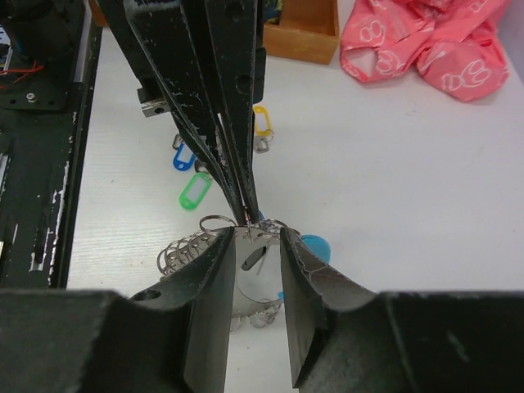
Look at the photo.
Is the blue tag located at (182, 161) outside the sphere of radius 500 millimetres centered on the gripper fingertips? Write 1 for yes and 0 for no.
0
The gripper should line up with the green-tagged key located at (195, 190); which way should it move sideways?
Left
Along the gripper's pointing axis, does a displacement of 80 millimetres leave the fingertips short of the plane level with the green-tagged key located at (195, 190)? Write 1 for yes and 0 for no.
1
